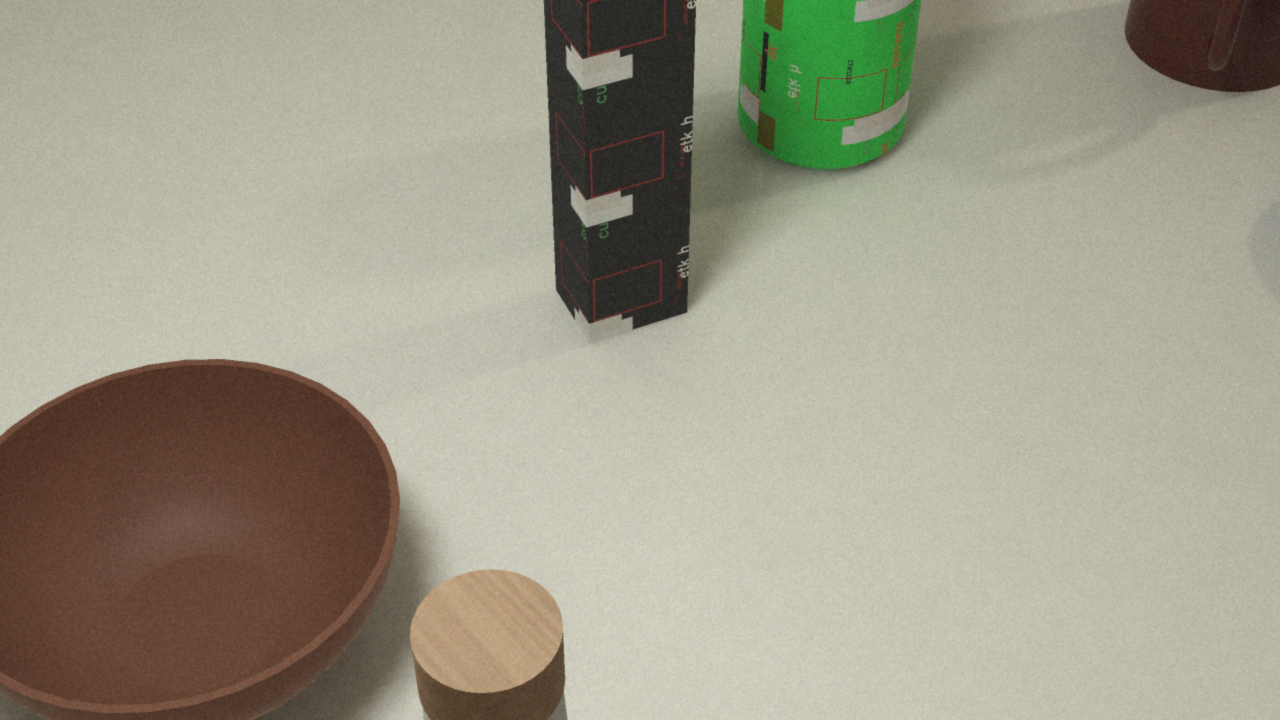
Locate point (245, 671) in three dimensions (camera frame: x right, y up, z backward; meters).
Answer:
(-0.138, -0.109, -0.610)

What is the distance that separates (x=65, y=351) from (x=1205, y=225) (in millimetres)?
502

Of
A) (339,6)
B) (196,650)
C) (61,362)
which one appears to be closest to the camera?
(196,650)

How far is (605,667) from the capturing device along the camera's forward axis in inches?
24.27

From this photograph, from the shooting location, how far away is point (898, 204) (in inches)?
31.49

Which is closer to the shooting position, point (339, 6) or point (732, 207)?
point (732, 207)

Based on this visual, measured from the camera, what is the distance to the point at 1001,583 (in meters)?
0.644

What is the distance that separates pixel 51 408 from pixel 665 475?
229mm

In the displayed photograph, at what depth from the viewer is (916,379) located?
71.9cm

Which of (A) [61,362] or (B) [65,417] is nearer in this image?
(B) [65,417]

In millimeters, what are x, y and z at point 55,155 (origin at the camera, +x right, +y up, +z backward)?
(-276, 96, -824)

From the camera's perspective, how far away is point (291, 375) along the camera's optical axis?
2.085ft

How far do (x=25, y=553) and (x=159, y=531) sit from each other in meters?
0.050

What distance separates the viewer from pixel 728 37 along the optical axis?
0.896 metres

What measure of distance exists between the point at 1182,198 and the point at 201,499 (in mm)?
457

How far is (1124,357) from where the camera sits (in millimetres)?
729

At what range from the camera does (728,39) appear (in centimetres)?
89.4

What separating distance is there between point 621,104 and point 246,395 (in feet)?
0.579

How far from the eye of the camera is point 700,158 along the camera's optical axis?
2.703 ft

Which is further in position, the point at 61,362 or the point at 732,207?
the point at 732,207

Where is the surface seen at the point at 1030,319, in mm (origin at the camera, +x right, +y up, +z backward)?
(166, 17, -745)

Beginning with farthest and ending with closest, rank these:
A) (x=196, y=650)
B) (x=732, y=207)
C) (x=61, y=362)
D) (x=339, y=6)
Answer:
1. (x=339, y=6)
2. (x=732, y=207)
3. (x=61, y=362)
4. (x=196, y=650)

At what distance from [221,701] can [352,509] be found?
10.9 cm
